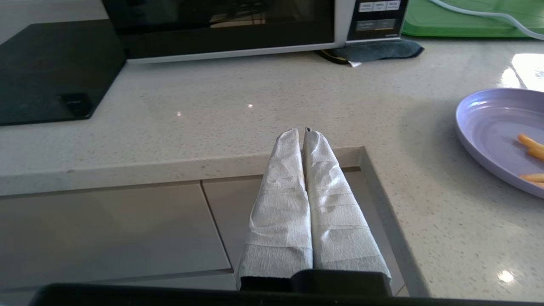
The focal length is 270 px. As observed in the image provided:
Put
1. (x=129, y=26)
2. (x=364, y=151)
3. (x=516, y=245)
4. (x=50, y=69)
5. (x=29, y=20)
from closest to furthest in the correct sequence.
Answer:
(x=516, y=245) → (x=364, y=151) → (x=129, y=26) → (x=50, y=69) → (x=29, y=20)

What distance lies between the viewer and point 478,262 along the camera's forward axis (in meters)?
0.242

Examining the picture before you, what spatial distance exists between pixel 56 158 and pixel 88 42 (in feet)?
1.274

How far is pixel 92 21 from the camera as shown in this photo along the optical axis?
70.6cm

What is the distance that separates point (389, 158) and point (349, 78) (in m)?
0.189

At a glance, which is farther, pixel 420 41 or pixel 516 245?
pixel 420 41

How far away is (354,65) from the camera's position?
0.491m

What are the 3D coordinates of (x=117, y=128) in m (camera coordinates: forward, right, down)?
(0.402, -0.228, -0.037)

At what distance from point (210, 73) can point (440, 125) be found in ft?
1.249

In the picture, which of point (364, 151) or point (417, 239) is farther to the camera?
point (364, 151)

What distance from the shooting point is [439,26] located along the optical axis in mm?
542

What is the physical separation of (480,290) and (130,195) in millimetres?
403

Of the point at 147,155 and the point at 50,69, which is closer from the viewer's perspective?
the point at 147,155

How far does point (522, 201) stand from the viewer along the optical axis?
28.3cm

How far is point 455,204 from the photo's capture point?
0.931 feet

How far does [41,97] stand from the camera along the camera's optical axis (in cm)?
47.1

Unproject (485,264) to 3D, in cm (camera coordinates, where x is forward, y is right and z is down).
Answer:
(24.1, 19.0, 9.9)

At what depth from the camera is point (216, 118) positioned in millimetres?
403

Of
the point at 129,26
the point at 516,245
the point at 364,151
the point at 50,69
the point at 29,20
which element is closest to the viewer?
the point at 516,245

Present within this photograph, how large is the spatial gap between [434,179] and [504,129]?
0.144 m

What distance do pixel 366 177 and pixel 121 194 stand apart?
32.5 cm

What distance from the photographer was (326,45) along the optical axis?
48.2cm

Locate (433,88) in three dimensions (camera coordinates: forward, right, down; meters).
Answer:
(0.428, 0.254, -0.102)
